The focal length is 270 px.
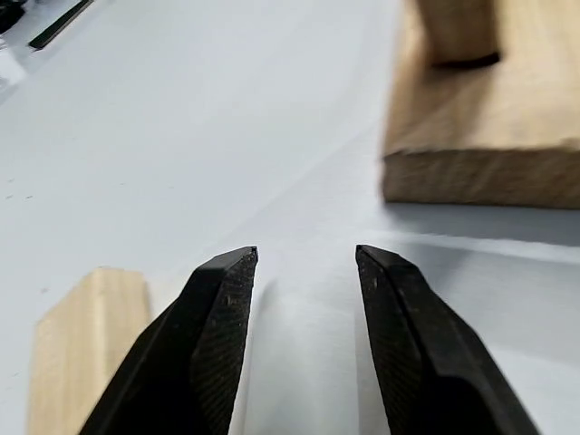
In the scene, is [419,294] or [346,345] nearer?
[419,294]

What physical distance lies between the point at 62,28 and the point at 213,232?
1.788 feet

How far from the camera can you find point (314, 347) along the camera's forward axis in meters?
0.093

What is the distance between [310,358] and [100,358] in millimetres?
73

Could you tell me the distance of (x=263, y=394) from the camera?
9.1 cm

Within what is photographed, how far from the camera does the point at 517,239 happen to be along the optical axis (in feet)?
0.292

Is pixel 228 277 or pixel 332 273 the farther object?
pixel 332 273

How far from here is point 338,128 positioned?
134mm

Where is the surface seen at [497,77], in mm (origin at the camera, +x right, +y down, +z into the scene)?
(64, -51, 88)

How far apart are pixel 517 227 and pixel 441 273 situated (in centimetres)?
2.9

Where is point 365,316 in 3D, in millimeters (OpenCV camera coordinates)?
(23, 28, 93)

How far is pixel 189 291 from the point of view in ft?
0.218

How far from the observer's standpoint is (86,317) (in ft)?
0.348

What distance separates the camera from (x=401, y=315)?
0.060m

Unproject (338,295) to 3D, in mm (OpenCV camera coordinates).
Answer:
(15, 22, 99)

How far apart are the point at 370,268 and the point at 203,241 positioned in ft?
0.262

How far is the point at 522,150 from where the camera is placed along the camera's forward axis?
7.6 cm

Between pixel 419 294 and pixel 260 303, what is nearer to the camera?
pixel 419 294

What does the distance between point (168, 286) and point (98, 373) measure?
39 millimetres

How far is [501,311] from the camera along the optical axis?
81mm
